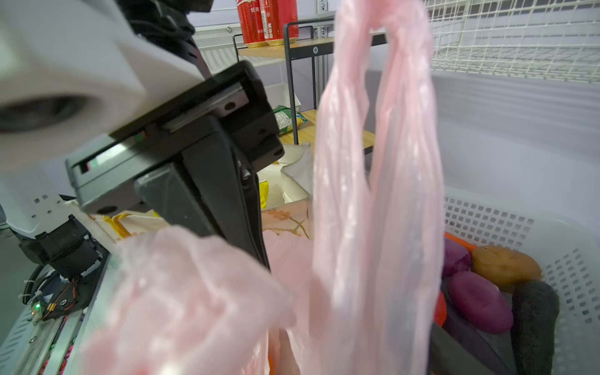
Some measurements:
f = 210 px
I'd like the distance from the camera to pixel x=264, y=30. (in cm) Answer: 38 cm from the camera.
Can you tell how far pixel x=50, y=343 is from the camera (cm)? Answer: It's roughly 35 cm from the lens.
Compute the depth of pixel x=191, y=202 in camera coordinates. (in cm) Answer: Roughly 9 cm from the viewpoint.
